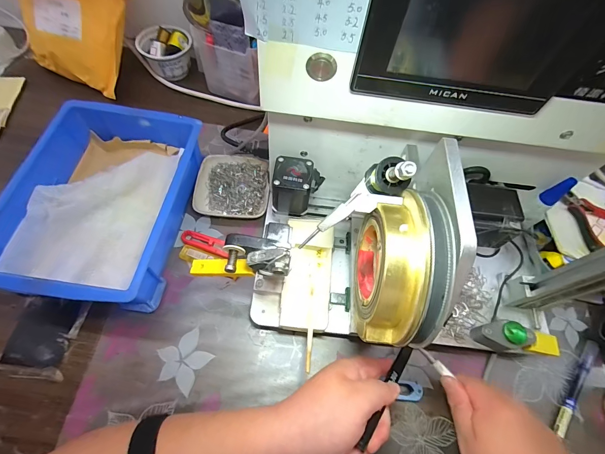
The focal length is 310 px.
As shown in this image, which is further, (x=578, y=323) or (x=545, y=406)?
(x=578, y=323)

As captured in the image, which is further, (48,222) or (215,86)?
(215,86)

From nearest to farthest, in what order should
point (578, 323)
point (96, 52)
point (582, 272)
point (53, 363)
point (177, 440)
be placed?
point (177, 440) < point (582, 272) < point (53, 363) < point (578, 323) < point (96, 52)

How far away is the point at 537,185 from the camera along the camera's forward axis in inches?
14.24

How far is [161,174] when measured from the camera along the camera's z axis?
42.3 cm

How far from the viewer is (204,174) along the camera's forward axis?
1.424 feet

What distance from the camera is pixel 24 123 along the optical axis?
0.488 metres

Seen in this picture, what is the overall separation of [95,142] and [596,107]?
1.794ft

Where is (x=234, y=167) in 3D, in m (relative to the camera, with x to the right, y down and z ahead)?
(-0.097, -0.084, 0.443)

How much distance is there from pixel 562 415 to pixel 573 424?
2.0 cm

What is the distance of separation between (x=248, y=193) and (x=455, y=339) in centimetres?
30.7

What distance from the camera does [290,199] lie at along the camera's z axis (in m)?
0.370

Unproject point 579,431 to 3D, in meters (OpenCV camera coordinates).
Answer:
(0.300, 0.221, 0.336)

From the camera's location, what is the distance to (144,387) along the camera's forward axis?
33.0cm

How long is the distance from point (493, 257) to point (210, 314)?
14.24 inches

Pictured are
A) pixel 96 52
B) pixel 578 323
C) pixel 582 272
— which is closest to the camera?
pixel 582 272

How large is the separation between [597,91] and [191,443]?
0.390 m

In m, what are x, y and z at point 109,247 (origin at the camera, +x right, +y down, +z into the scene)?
(-0.234, 0.024, 0.377)

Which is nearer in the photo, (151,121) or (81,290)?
(81,290)

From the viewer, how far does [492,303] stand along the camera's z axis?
372mm

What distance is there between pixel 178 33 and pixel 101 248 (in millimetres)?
356

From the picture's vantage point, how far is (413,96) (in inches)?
8.76

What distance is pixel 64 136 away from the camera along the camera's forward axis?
1.273ft
